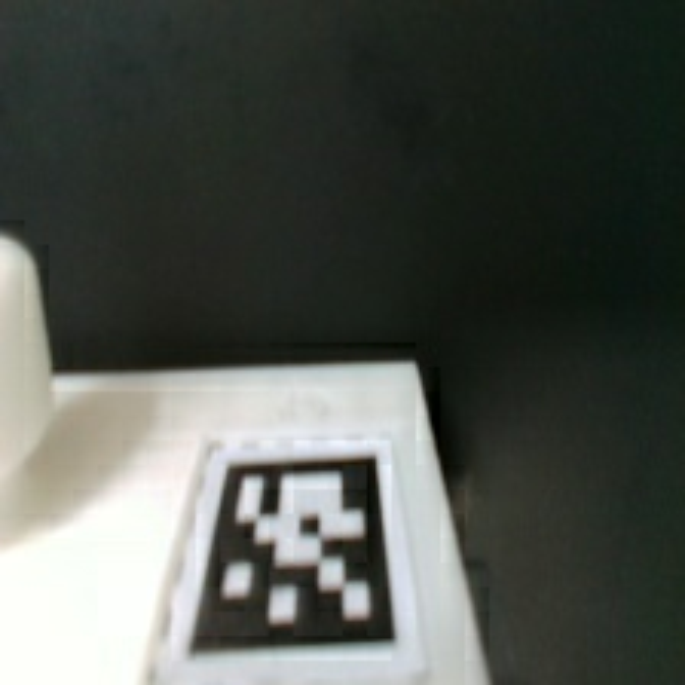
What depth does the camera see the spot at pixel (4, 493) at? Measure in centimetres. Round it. 10
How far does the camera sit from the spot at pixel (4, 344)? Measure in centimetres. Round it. 9
